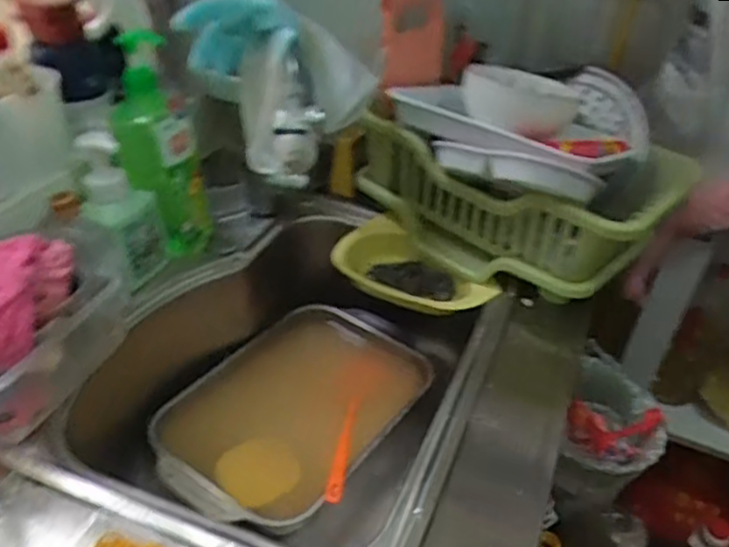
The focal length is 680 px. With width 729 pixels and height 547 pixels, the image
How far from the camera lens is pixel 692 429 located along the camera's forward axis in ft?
3.945

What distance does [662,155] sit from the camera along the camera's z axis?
912 mm

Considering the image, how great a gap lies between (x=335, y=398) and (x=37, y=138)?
0.485 metres

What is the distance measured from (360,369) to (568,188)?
37.5 centimetres

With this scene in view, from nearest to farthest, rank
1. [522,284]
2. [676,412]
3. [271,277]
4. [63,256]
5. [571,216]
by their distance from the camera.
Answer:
[63,256] < [571,216] < [522,284] < [271,277] < [676,412]

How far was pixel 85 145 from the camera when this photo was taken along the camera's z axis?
2.555 ft

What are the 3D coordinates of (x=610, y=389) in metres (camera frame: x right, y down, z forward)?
(0.316, 0.148, 0.858)

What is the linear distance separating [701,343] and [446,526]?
0.692 m

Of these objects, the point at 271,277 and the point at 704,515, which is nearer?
the point at 271,277

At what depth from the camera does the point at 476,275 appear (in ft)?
3.003

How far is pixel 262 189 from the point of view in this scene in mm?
1006

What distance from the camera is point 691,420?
1.207 metres

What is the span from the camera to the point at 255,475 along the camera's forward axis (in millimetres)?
844

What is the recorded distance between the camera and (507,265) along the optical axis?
88.1 centimetres

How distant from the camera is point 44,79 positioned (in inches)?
30.71

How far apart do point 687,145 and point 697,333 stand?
1.167ft

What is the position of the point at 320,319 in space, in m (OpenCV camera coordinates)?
(-0.067, 0.072, 1.049)

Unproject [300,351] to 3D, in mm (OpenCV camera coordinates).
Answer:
(-89, 110, 957)

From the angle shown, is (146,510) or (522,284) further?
(522,284)

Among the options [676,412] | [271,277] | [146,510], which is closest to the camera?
[146,510]

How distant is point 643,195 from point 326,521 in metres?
0.580

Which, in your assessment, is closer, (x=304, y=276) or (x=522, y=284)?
(x=522, y=284)

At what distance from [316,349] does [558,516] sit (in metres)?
0.603
